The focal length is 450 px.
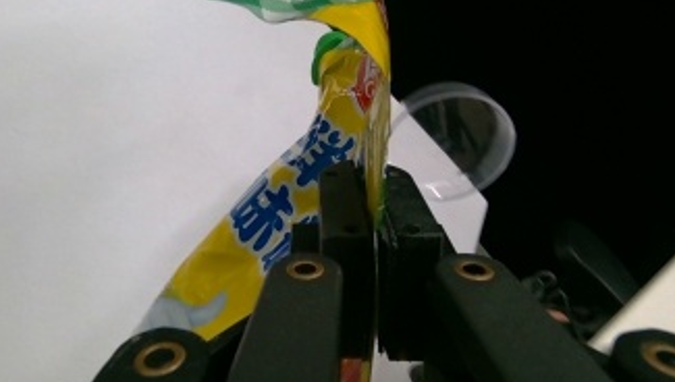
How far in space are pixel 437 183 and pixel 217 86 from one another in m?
0.288

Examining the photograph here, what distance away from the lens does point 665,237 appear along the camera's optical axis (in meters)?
1.249

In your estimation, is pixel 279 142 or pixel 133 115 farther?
pixel 279 142

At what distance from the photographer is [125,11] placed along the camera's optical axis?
358 millimetres

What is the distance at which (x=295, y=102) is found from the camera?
45.0 cm

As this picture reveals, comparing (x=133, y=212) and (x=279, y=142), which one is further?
(x=279, y=142)

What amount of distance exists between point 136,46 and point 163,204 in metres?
0.139

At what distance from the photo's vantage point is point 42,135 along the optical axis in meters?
0.265

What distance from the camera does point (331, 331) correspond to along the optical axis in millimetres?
61

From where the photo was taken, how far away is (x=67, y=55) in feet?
0.996

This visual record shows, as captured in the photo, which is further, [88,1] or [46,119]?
[88,1]

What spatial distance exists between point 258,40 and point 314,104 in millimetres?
87

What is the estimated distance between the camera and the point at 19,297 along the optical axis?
218 mm

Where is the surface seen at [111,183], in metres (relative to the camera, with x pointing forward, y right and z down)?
(0.280, -0.145, -0.005)

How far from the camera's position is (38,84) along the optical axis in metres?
0.279

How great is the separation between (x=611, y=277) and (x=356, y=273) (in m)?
0.511

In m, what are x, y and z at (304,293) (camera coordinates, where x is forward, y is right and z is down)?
(0.069, -0.005, 0.016)

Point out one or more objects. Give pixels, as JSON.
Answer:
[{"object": "snack bag", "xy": [291, 216]}]
